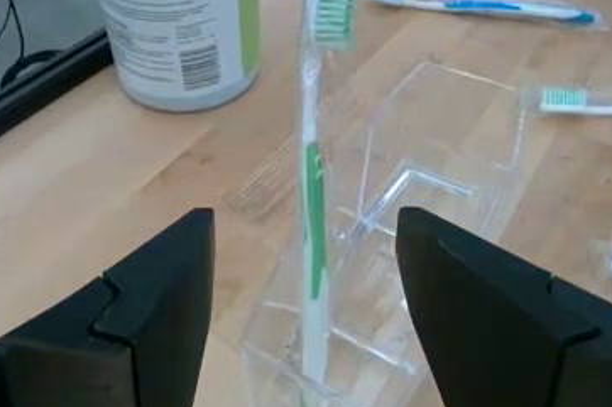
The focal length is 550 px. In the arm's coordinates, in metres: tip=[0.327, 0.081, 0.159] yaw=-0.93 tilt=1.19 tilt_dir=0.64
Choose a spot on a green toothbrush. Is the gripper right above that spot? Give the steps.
Green toothbrush: at (315, 161)
Spot straight below the gripper: below the picture
Offset right in the picture ≈ 0.013 m
Offset up in the picture ≈ 0.075 m
Picture right, in the arm's axes = (cos(yaw), sin(yaw)) = (cos(-0.93), sin(-0.93)) = (0.598, -0.802)
Picture up, in the arm's axes = (-sin(yaw), cos(yaw)) = (0.802, 0.598)
Move = offset right × picture right + offset up × picture up = 0.013 × (0.598, -0.802) + 0.075 × (0.802, 0.598) = (0.068, 0.034) m
New position = tip + move = (0.327, 0.081) + (0.068, 0.034) = (0.395, 0.115) m
Length of the move = √(0.068² + 0.034²) = 0.076 m
Lined up (within 0.02 m)? 0.076 ≥ 0.02, so no
